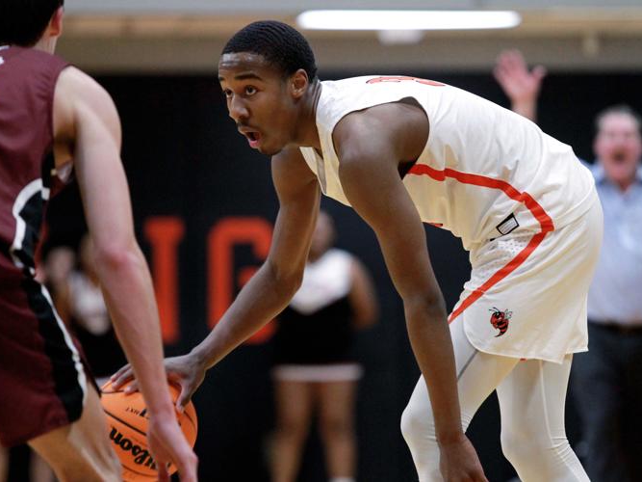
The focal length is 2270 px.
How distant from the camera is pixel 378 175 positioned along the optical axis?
6.10 metres

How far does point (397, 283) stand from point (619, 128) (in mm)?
6566

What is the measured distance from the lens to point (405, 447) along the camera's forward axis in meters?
17.0

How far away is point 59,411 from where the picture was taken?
4934 millimetres

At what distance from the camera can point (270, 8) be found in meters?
14.7

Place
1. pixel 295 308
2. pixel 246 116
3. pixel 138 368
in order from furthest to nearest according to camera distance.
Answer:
pixel 295 308, pixel 246 116, pixel 138 368

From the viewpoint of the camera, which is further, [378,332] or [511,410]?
[378,332]

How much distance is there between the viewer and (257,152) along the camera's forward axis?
17.5 m

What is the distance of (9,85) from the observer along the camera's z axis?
5126 mm

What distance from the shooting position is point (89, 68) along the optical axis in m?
17.4

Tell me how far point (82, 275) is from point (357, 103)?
1014 centimetres

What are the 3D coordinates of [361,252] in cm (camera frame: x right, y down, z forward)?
(31, 8, 1733)

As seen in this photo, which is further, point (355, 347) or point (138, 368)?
point (355, 347)

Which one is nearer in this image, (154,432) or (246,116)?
(154,432)

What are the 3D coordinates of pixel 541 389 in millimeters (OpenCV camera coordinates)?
(679, 458, 6979)

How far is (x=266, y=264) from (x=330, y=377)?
8207mm

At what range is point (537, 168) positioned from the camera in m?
6.90

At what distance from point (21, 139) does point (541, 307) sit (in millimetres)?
2231

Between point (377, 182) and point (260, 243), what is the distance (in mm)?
11156

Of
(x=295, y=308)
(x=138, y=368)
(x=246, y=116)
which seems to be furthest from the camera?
(x=295, y=308)

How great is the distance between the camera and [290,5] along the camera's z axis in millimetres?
14680

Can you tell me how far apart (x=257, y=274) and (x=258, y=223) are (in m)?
9.60

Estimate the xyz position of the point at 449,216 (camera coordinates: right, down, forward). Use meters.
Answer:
(0.40, -0.08, 7.07)
